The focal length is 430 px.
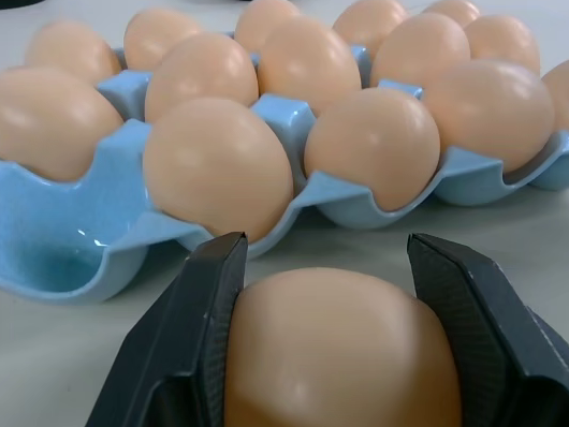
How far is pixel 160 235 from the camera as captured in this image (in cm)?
10.7

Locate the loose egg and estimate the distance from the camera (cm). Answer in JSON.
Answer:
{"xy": [339, 374], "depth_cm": 6.7}

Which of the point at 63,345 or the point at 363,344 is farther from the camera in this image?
the point at 63,345

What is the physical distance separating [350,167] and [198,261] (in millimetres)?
52

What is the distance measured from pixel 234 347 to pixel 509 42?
0.178 metres

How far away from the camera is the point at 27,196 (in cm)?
12.3

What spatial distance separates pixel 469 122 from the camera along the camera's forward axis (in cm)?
12.9

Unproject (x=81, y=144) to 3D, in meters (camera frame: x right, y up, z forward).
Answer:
(-0.064, 0.022, 0.133)

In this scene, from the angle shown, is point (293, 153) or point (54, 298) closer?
point (54, 298)

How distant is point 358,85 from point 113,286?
0.371 ft

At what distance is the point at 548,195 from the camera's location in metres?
0.165

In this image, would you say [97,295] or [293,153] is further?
[293,153]

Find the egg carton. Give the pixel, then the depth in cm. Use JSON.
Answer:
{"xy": [54, 225], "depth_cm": 12.5}

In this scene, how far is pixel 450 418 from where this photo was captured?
6.8 centimetres

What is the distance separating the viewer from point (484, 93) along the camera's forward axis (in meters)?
0.131

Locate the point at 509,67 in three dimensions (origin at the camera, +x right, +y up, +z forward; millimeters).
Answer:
(75, 49, 137)

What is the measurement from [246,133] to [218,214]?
0.073 ft

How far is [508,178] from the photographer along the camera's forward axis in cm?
14.0

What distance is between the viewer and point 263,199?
11.3cm
